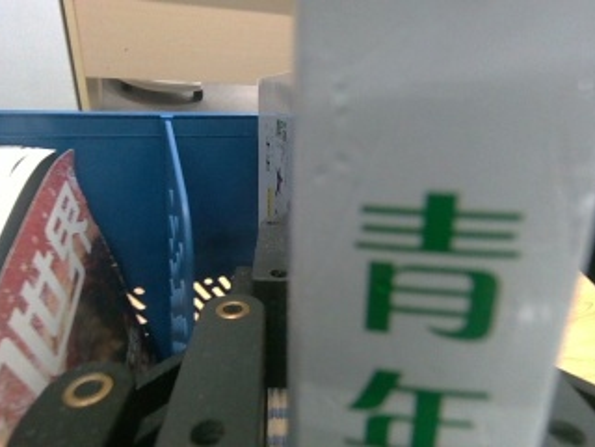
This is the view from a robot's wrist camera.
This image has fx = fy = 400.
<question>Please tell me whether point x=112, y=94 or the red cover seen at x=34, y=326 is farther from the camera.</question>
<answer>Point x=112, y=94.</answer>
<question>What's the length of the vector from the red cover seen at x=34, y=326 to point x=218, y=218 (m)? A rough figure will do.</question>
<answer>Around 0.13 metres.</answer>
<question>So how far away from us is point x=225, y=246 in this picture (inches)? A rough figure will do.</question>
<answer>Around 11 inches.</answer>
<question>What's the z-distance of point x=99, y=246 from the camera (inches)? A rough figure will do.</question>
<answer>Around 9 inches.</answer>
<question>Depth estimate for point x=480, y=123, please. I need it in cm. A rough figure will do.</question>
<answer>Around 4 centimetres.</answer>
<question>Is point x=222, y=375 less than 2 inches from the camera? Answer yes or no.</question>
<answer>No.</answer>
